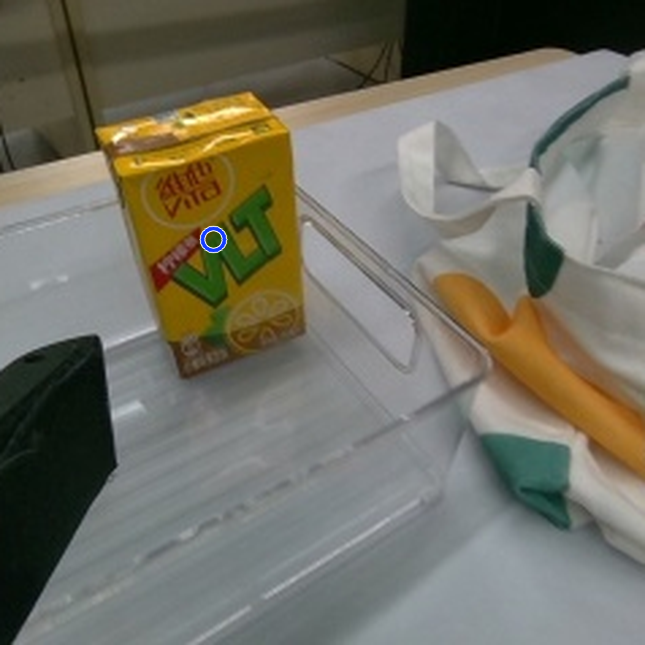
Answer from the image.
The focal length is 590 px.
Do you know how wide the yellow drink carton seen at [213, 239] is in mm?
63 mm.
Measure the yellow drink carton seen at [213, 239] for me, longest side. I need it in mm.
111 mm.
